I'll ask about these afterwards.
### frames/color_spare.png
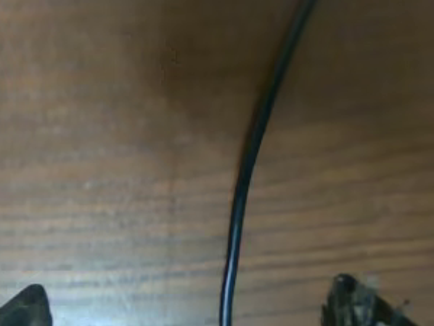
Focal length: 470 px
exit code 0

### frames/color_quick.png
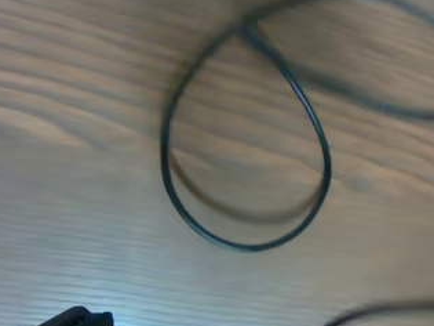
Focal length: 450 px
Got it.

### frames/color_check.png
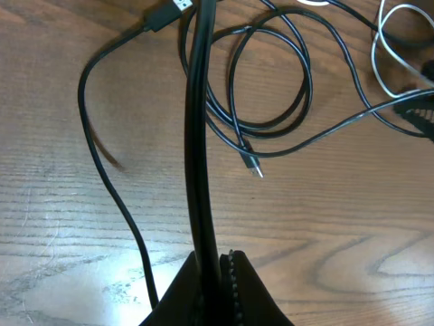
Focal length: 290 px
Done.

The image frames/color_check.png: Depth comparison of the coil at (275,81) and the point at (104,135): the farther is the coil at (275,81).
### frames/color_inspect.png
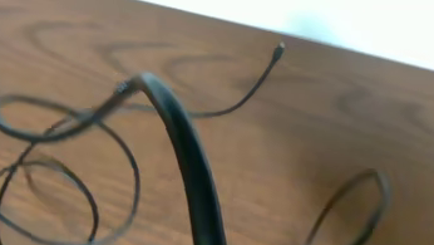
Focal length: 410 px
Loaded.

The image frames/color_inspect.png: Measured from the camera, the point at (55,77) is 0.546 m away.
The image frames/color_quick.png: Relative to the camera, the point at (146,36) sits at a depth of 0.292 m.
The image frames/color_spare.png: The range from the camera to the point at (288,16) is 0.178 m.
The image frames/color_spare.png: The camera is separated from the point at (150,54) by 0.173 m.
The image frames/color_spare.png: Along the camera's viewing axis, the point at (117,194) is 0.174 m out.
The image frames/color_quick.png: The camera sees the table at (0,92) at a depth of 0.282 m.
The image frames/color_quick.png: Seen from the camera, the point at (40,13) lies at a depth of 0.288 m.
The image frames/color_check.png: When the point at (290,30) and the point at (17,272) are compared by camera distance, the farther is the point at (290,30).
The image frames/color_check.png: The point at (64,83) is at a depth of 0.224 m.
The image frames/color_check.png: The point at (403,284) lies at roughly 0.393 m from the camera.
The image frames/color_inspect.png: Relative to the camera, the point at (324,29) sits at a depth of 0.582 m.
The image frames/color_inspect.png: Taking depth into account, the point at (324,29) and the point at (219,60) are 0.152 m apart.
